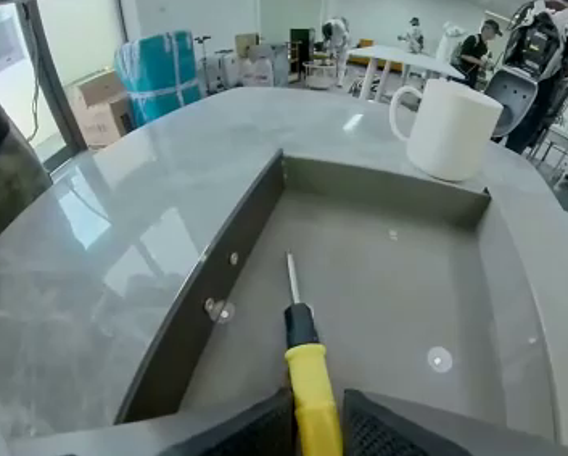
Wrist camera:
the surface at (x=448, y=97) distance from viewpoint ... 191 millimeters.
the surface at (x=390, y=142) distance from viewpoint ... 310 millimeters.
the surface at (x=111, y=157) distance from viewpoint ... 329 millimeters.
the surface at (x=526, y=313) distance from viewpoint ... 83 millimeters.
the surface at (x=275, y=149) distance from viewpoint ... 296 millimeters.
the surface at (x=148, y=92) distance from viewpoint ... 1671 millimeters.
